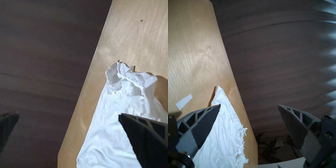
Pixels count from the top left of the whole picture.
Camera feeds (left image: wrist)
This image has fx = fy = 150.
> Which of the point at (77, 49) or the pants at pixel (108, 155) is the shorter distance from the camera?
pants at pixel (108, 155)
> Which of the point at (0, 125) or the point at (57, 137) is the shorter distance from the camera?
point at (0, 125)
> Which of the point at (138, 107) or the point at (62, 57) is the shorter distance from the camera?
point at (138, 107)
> Which of the point at (23, 95) or the point at (60, 34) is the shorter distance from the camera?
point at (60, 34)
> What's the length of the vector from the point at (0, 125) to the pants at pixel (108, 155) in cm? Roughly is fine. Digits only.
26
